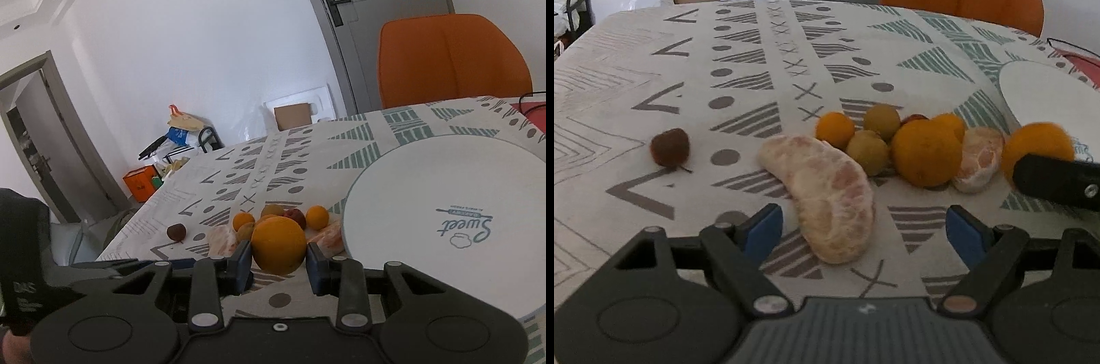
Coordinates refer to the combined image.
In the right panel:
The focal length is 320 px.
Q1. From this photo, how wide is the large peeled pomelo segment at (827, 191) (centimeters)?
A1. My estimate is 4.1 centimeters.

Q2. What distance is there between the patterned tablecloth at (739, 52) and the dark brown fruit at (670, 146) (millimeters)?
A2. Close to 138 millimeters.

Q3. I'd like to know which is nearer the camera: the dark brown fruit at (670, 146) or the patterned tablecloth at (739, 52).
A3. That's the dark brown fruit.

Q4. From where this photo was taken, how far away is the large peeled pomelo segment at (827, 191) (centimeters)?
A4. Approximately 16.3 centimeters.

